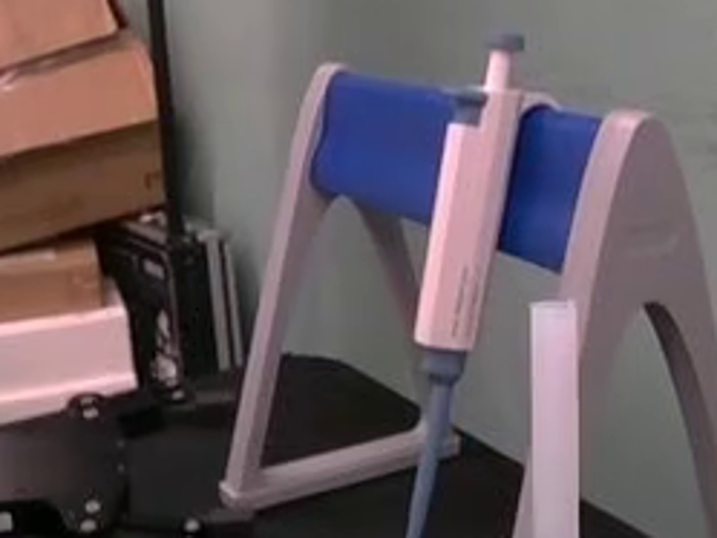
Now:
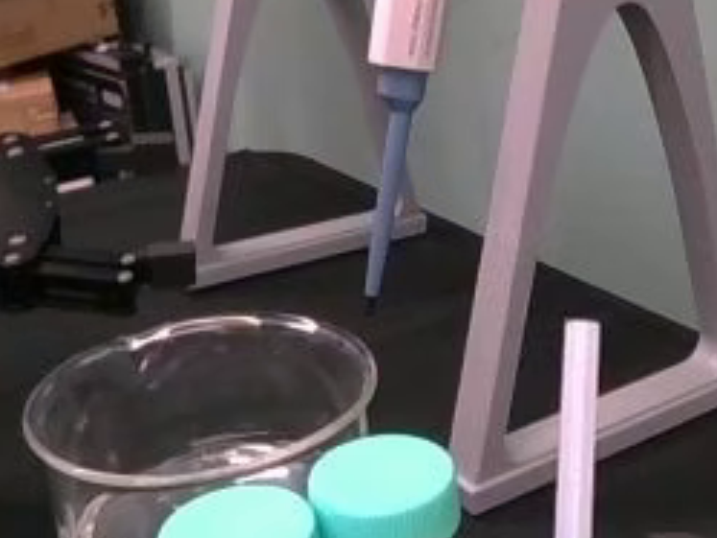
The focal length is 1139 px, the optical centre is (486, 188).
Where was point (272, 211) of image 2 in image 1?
[315, 428]
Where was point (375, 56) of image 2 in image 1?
[421, 336]
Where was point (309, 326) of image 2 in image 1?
out of view
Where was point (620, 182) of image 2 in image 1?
[645, 387]
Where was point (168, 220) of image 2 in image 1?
[215, 431]
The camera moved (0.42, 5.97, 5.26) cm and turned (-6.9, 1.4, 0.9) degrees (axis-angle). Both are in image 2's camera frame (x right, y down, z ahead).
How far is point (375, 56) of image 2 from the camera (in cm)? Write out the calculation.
Match in image 1: (421, 336)
Lens distortion: small
Without the rotation = (421, 336) rotated by (6.9, -1.4, -0.9) degrees = (395, 199)
Parallax in y = 199 - 56 = 143 px
Pixels from centre = 199 - 188 = 11 px
Depth = (focal length × move down - pixels from centre × move ahead) / parallax = (1139 × 5.97 - 11 × 5.26) / 143 = (6799.83 - 57.86) / 143 = 6741.97 / 143 = 47.1 cm
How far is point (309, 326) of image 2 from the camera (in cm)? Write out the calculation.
Match in image 1: out of view, so can't triangulate
Depth by eye ≈ 34.7 cm
